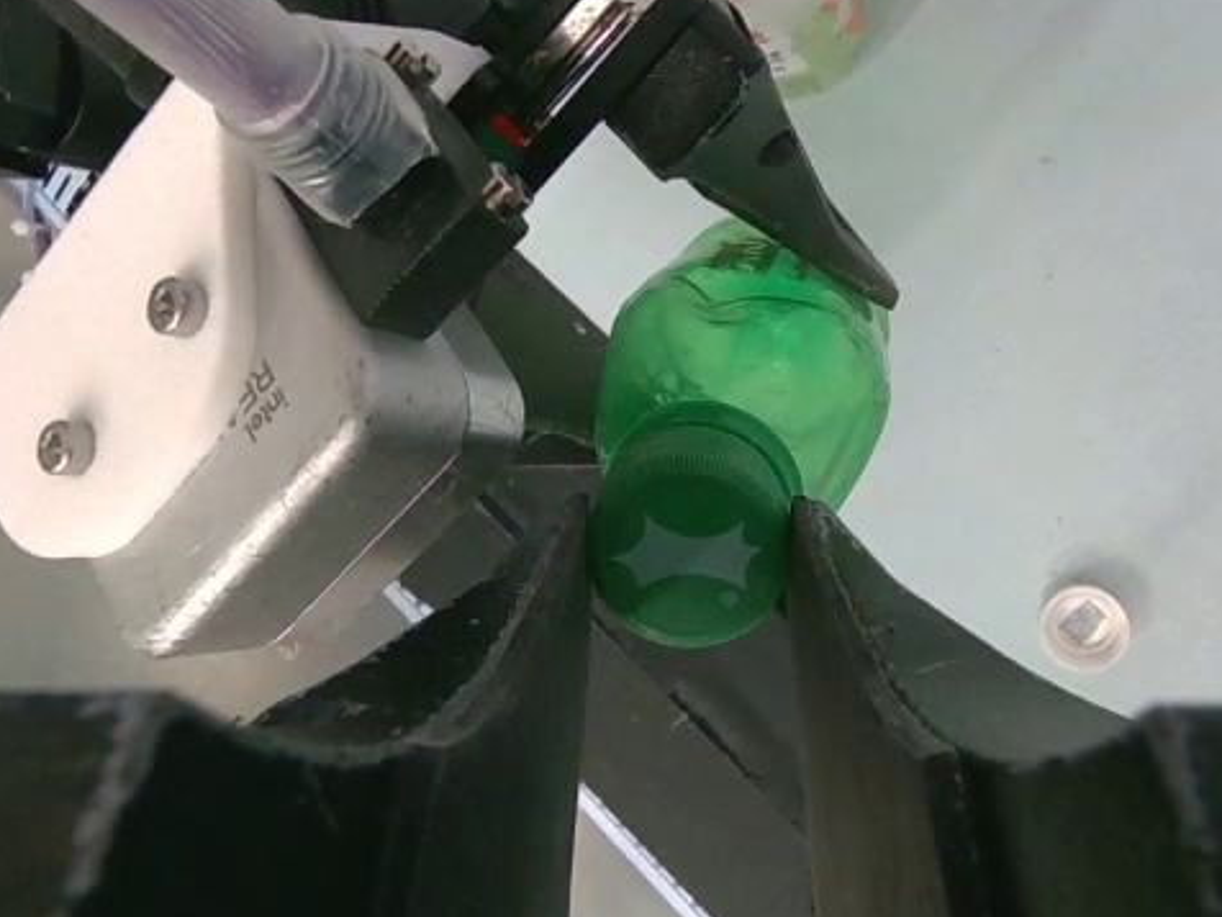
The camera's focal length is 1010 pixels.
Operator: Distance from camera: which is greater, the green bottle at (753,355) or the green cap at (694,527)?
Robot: the green bottle
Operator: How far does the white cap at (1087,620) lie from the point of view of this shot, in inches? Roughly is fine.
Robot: 15in
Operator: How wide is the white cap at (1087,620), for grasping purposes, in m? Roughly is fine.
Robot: 0.03m
